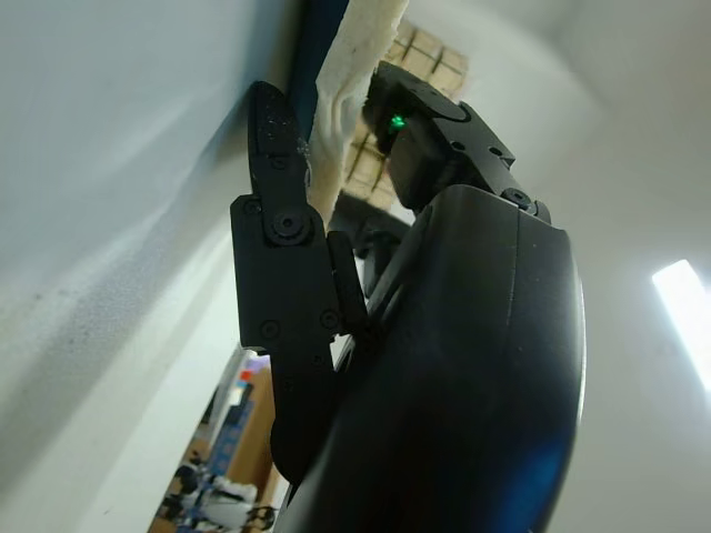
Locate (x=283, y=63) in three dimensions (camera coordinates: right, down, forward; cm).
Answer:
(-2.3, -7.7, 13.0)

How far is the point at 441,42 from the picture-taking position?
3.168 m

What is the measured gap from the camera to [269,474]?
9.498 ft

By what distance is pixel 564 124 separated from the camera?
3441 millimetres

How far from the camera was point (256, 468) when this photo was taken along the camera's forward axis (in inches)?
112.97

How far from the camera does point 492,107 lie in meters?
3.400

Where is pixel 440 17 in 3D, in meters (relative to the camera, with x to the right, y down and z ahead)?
(0.923, -2.316, 3.146)

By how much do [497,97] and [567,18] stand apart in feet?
3.306

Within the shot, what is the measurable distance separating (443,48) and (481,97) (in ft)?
2.029

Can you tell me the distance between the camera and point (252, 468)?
286.1cm

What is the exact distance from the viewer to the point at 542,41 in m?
3.240

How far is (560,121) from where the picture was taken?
11.246 ft

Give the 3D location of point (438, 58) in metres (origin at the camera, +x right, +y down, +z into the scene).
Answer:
(0.894, -1.907, 3.130)

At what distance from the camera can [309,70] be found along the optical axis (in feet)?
0.444
